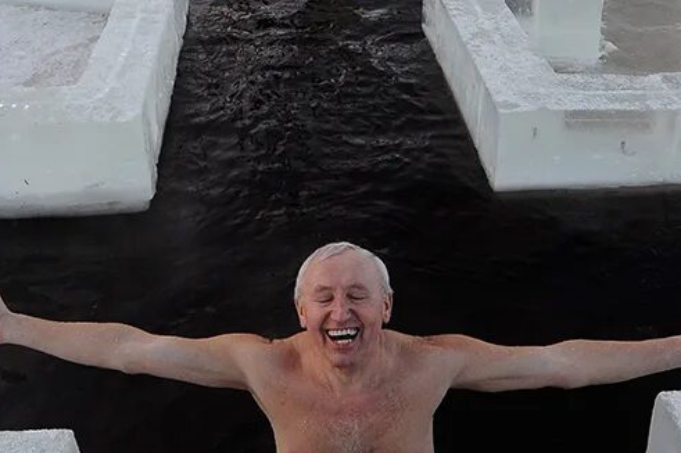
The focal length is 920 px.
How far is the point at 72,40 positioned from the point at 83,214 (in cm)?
188

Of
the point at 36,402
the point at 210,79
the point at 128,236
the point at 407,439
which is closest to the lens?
the point at 407,439

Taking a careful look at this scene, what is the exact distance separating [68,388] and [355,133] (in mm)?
2162

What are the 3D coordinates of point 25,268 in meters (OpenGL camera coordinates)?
(-1.39, -0.18, -4.06)

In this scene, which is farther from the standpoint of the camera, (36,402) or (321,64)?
(321,64)

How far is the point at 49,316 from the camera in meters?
3.76

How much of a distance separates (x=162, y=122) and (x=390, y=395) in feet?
9.57

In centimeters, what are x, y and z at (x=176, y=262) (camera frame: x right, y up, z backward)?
(-72, -15, -404)

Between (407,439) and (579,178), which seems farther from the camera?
(579,178)

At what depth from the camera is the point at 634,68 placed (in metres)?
5.46

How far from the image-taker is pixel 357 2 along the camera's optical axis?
21.8 feet

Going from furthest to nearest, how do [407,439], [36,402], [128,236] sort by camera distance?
[128,236] → [36,402] → [407,439]

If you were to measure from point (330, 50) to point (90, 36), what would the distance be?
1560 millimetres

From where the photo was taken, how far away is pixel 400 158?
4.75 metres

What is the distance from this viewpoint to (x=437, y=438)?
3.24m

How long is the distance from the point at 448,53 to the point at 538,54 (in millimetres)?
573

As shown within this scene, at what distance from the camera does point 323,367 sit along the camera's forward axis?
8.07ft

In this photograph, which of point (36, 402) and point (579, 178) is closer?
point (36, 402)

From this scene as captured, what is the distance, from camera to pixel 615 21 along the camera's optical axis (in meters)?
6.14

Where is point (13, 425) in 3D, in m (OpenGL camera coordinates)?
(-1.16, -0.70, -3.30)

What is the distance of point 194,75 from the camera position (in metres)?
5.61

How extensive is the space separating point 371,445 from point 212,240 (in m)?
1.86

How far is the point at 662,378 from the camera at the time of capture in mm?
3445
